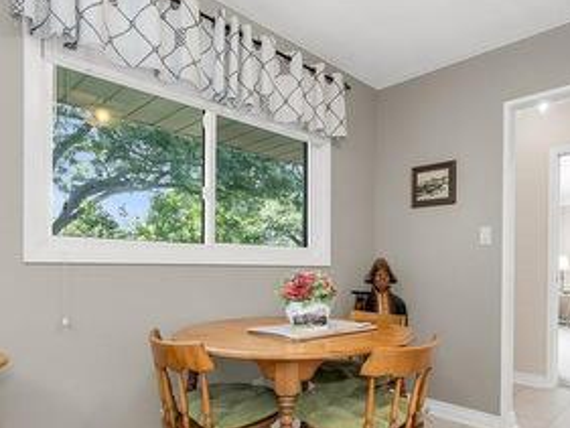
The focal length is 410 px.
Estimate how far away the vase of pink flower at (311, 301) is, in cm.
183.8
